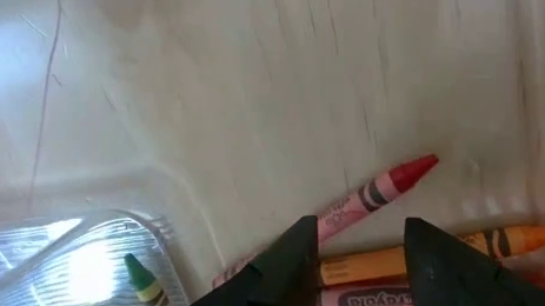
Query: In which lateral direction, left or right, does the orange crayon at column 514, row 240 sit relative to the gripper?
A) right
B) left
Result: A) right
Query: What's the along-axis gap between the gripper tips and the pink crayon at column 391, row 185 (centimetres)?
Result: 0.8 centimetres
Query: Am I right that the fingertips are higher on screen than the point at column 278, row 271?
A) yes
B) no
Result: A) yes
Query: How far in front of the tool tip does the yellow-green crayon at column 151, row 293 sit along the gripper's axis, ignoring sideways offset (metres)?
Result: 0.020 metres
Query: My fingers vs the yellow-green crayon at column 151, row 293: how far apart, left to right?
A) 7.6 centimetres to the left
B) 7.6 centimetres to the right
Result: A) 7.6 centimetres to the left
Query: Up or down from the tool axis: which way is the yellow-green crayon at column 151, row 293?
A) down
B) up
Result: A) down
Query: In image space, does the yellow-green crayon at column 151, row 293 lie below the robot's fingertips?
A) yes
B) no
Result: A) yes
